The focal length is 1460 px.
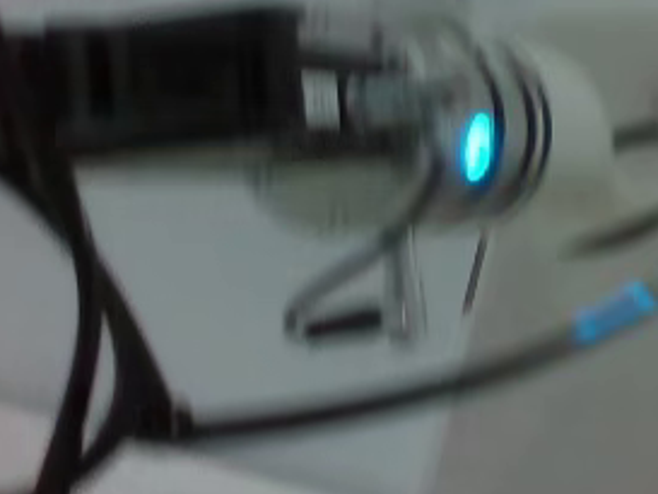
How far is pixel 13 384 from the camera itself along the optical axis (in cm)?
84.2

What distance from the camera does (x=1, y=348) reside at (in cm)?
84.0

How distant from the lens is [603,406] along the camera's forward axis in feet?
5.866

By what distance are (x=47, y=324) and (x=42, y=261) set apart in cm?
3.5

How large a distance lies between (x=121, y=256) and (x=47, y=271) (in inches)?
1.69

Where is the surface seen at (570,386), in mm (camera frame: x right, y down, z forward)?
(289, 169, 1756)

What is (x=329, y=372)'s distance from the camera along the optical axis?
82.4cm

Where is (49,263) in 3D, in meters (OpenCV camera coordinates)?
(-0.155, 0.009, 0.833)

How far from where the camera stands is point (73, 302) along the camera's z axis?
833 millimetres

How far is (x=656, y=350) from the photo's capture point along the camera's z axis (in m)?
1.807

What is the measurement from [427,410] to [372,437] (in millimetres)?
34

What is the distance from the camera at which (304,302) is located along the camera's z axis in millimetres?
819

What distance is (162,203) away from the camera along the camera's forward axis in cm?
82.2

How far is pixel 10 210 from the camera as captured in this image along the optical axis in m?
0.833

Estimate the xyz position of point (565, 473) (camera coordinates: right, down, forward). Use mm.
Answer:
(288, 277, 1787)
